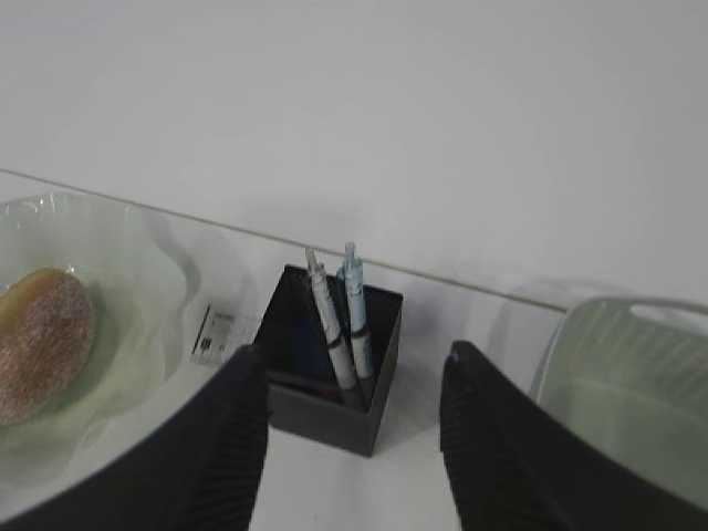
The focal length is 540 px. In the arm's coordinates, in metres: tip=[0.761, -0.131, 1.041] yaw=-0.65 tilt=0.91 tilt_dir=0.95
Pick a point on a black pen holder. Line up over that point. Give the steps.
Black pen holder: at (332, 408)
Where the gripper would land: (363, 470)
Error right in the picture ~ -0.015 m
Error up in the picture ~ 0.021 m
Picture right, in the arm's axes = (cos(yaw), sin(yaw)) = (cos(-0.65), sin(-0.65)) = (0.796, -0.605)
Picture up, in the arm's axes = (-sin(yaw), cos(yaw)) = (0.605, 0.796)
Move = error right * picture right + error up * picture up = -0.015 * (0.796, -0.605) + 0.021 * (0.605, 0.796) = (0.001, 0.026) m
Goal = tip + move = (0.761, -0.131) + (0.001, 0.026) = (0.762, -0.105) m
Distance to move = sqrt(0.001**2 + 0.026**2) = 0.026 m
Lined up before the move (within 0.02 m)? 0.026 >= 0.02, so no
